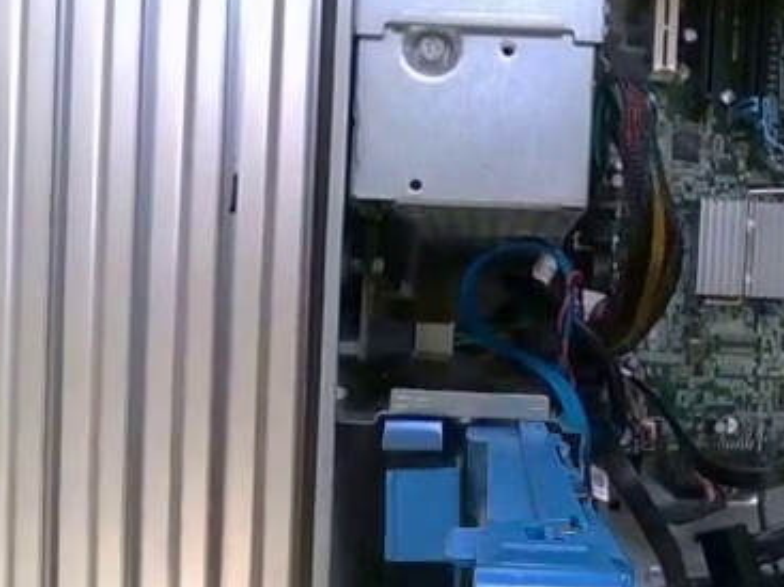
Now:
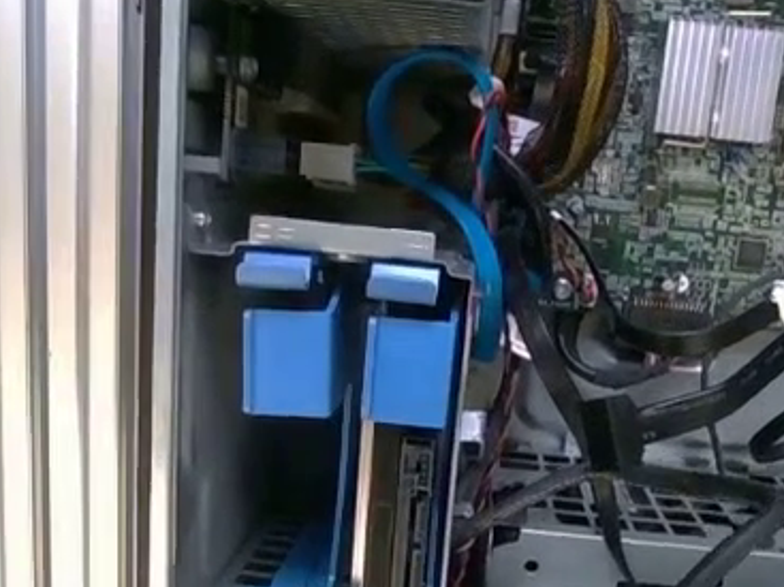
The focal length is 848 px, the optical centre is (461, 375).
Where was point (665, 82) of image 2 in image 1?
[701, 251]
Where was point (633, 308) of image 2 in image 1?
[697, 449]
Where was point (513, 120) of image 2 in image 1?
[584, 293]
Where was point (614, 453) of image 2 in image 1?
[739, 576]
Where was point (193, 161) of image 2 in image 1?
[340, 346]
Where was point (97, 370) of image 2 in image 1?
[189, 532]
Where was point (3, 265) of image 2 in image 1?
[104, 439]
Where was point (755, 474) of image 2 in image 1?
out of view
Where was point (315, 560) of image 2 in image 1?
out of view
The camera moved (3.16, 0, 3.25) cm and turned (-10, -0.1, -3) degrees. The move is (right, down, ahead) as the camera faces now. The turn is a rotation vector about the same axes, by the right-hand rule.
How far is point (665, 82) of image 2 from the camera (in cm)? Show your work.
Same point in image 1: (701, 251)
Lens distortion: small
With the camera's turn undone = (701, 251) rotated by (10, 0.1, 3) degrees = (723, 108)
Parallax in x = 723 − 665 = 58 px
Pixels from centre = 723 − 461 = 262 px
Depth = (focal length × move right − pixels from centre × move ahead) ÷ parallax = (848 × 3.16 − 262 × 3.25) ÷ 58 = (2679.68 − 851.5) ÷ 58 = 1828.18 ÷ 58 = 31.5 cm
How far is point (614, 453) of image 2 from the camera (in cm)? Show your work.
Same point in image 1: (739, 576)
Lens distortion: small
With the camera's turn undone = (739, 576) rotated by (10, 0.1, 3) degrees = (726, 438)
Parallax in x = 726 − 614 = 112 px
Pixels from centre = 726 − 461 = 265 px
Depth = (focal length × move right − pixels from centre × move ahead) ÷ parallax = (848 × 3.16 − 265 × 3.25) ÷ 112 = (2679.68 − 861.25) ÷ 112 = 1818.43 ÷ 112 = 16.2 cm
